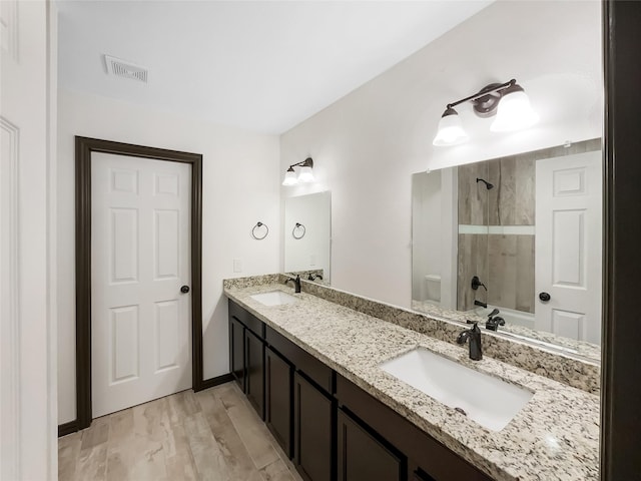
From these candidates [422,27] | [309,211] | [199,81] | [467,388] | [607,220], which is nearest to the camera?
[607,220]

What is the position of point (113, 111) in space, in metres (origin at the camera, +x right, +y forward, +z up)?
(-1.59, 2.11, 0.99)

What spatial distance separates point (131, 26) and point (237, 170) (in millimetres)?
1364

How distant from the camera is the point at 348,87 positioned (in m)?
1.96

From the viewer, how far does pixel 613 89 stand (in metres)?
0.37

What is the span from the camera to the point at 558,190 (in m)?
1.09

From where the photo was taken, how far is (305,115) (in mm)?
2434

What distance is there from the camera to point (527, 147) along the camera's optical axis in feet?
3.78

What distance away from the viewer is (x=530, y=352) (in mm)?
1107

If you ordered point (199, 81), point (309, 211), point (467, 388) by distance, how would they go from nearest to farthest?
point (467, 388) → point (199, 81) → point (309, 211)

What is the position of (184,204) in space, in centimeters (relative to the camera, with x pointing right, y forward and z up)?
(-121, 245, 32)

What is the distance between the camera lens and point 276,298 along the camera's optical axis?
2572mm

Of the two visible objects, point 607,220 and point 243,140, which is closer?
point 607,220

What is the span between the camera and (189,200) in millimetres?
2465

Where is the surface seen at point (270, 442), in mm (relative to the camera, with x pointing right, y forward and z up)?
(-342, 1888, -1392)

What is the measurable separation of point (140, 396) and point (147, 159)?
1.98 metres

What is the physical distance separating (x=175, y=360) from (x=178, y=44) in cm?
239

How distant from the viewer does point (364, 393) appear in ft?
3.55

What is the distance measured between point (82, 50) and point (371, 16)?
1610 millimetres

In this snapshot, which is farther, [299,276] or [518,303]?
[299,276]

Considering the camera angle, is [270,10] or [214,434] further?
[214,434]

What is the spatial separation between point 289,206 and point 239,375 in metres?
1.62

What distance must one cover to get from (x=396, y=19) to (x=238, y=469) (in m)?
2.64
